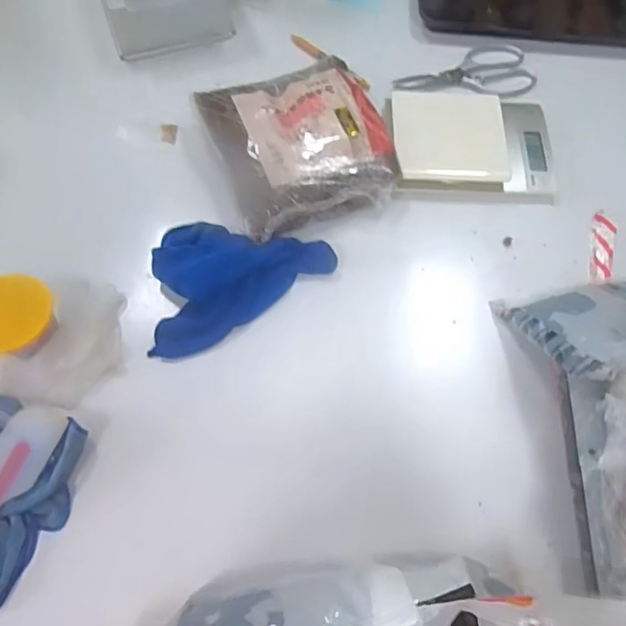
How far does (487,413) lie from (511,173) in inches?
11.83

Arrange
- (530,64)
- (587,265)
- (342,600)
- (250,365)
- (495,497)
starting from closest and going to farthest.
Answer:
(342,600) < (495,497) < (250,365) < (587,265) < (530,64)

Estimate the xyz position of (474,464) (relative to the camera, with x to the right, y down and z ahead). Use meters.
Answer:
(0.160, 0.151, 0.548)

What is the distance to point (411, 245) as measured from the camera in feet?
2.139

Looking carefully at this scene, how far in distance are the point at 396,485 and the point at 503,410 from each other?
135 millimetres

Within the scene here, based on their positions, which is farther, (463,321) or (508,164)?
(508,164)

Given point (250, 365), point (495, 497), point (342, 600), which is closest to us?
point (342, 600)

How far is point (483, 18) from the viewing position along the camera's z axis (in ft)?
2.680

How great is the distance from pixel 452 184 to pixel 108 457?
49.8 cm

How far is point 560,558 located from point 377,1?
2.564 ft

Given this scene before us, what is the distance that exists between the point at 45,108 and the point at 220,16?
26.7 cm

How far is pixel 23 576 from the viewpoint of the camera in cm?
49.5

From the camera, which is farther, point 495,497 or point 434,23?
point 434,23

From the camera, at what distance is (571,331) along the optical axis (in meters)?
0.521

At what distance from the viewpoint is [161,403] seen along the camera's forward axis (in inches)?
22.41

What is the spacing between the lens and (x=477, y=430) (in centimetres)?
55.9

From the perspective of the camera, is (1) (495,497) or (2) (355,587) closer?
(2) (355,587)

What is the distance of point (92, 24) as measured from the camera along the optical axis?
2.491 feet

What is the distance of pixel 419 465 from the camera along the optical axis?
553mm

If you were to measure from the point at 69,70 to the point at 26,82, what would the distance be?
0.181 ft

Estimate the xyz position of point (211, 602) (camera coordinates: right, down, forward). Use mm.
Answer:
(-51, 145, 276)

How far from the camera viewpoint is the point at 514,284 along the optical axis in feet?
2.115

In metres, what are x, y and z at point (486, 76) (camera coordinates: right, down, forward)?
(0.245, -0.335, 0.782)
